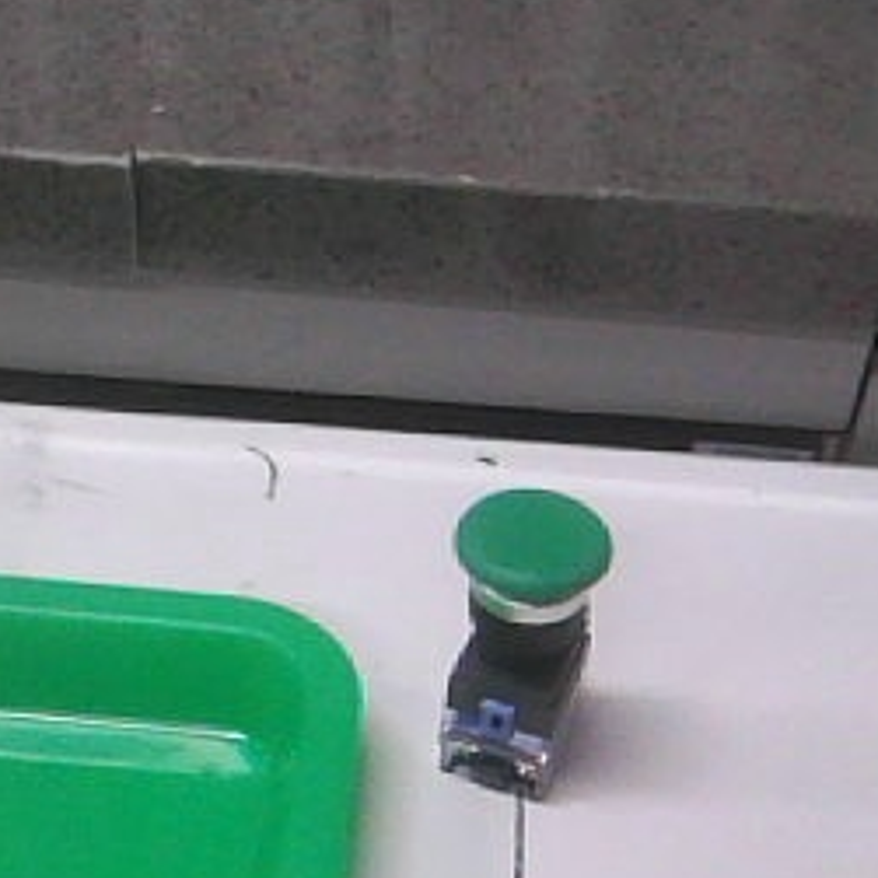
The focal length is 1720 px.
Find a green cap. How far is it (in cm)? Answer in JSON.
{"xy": [533, 543], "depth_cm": 40.9}
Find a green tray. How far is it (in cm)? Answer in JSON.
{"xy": [29, 823], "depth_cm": 43.3}
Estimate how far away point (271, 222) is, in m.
0.511
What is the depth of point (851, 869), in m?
0.434
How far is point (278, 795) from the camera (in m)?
0.432
